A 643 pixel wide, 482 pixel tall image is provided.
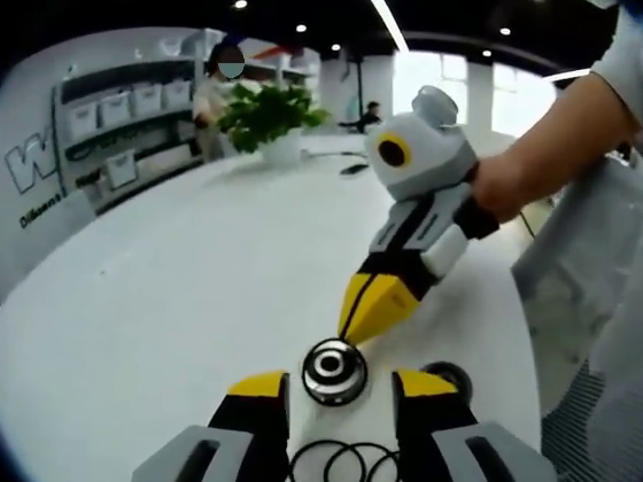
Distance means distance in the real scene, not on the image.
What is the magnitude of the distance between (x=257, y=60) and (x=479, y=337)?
11.876 ft

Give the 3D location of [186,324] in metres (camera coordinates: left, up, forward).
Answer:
(0.134, -0.079, 0.204)

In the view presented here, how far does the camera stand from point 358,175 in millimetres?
621

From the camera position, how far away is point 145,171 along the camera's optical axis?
1.81 meters

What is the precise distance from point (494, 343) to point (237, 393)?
196 mm

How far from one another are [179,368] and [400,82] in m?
5.19

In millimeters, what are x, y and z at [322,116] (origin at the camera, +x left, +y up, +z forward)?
(3, 397, 705)

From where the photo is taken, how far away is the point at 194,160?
221.2cm

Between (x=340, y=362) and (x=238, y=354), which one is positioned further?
(x=238, y=354)

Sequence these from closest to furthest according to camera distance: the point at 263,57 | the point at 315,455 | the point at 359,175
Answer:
the point at 315,455
the point at 359,175
the point at 263,57

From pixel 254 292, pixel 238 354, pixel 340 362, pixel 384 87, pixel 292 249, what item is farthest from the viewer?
pixel 384 87

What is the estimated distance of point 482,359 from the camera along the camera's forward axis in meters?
0.14

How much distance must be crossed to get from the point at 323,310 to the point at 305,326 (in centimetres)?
2.4

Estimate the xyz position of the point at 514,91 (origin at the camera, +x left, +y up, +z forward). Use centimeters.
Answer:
(-345.8, 290.3, 277.8)

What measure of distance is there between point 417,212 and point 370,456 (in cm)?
17.7

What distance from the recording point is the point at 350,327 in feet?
0.47

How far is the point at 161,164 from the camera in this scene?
1.95 m

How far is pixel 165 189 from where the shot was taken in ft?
2.53

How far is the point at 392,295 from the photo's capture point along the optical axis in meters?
0.14

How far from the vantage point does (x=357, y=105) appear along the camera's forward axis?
6.093ft

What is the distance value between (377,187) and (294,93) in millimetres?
451

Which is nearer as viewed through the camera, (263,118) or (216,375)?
(216,375)
